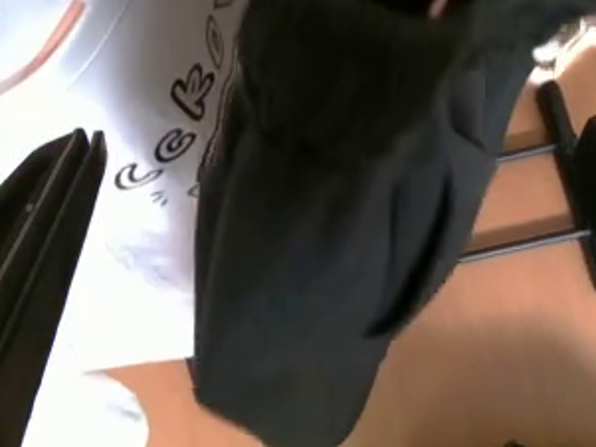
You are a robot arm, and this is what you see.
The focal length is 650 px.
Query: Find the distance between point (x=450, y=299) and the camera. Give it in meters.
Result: 1.215 meters
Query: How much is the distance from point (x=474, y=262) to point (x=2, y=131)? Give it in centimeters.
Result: 106.7 centimeters
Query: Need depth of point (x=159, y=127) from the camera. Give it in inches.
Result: 14.8 inches
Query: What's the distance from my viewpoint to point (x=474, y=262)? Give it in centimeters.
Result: 122.5 centimeters
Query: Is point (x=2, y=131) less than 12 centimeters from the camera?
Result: no
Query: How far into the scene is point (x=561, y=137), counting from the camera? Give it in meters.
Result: 1.208 meters
